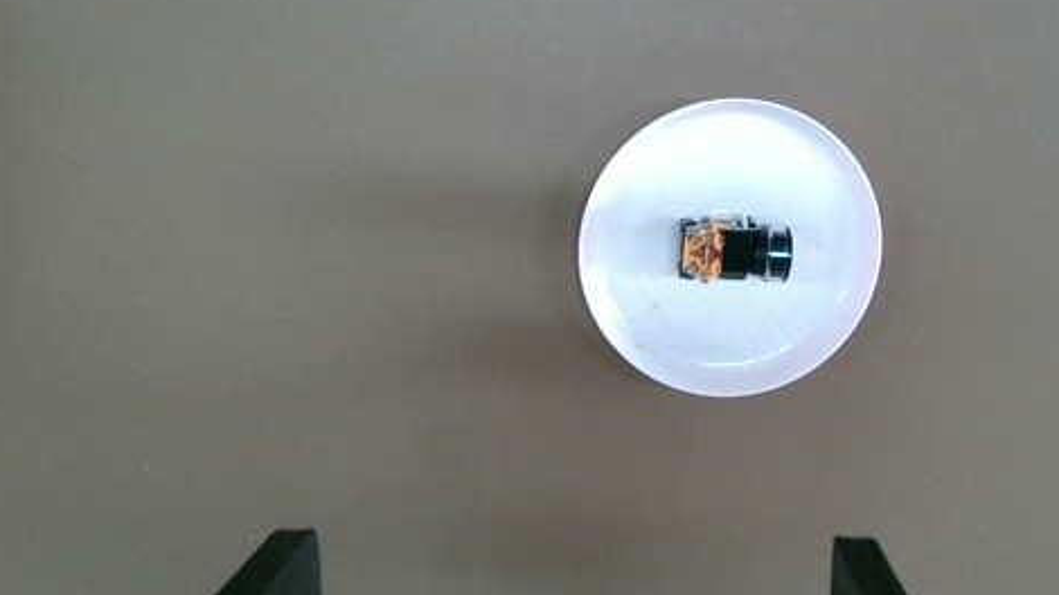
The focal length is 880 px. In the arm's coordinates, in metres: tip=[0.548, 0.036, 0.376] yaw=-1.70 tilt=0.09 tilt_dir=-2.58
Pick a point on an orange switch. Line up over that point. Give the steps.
Orange switch: at (731, 249)
Spot straight below the gripper: (580, 223)
Error right in the image ~ 0.089 m
Error up in the image ~ -0.013 m
Image right, in the arm's axes = (cos(yaw), sin(yaw)) = (cos(-1.70), sin(-1.70)) = (-0.129, -0.992)
Image up, in the arm's axes = (-sin(yaw), cos(yaw)) = (0.992, -0.129)
Move = error right * image right + error up * image up = 0.089 * (-0.129, -0.992) + (-0.013) * (0.992, -0.129) = (-0.024, -0.087) m
New position = tip + move = (0.548, 0.036) + (-0.024, -0.087) = (0.524, -0.051) m
Length of the move = sqrt((-0.024)**2 + (-0.087)**2) = 0.090 m
Lined up before the move (within 0.02 m)? 0.090 >= 0.02, so no
